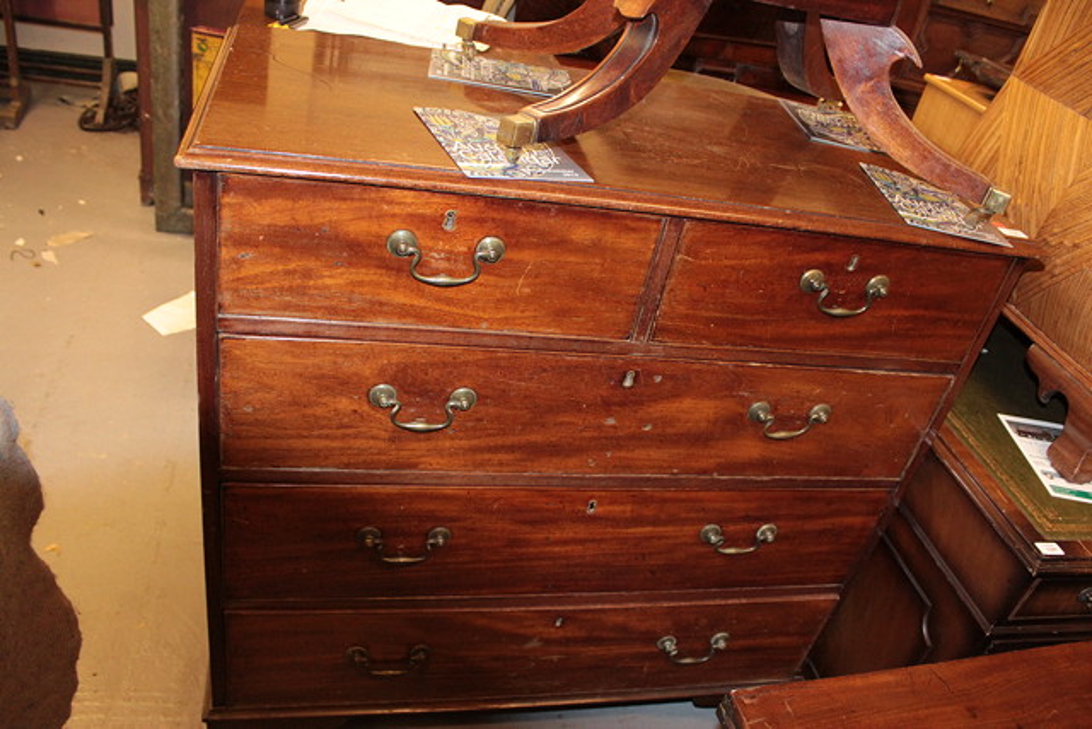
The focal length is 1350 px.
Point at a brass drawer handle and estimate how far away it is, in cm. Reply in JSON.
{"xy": [442, 279], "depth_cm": 139.9}
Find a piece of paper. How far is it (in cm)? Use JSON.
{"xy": [490, 154], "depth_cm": 139.8}
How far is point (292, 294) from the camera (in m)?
1.388
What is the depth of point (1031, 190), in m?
1.771
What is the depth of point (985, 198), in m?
1.543
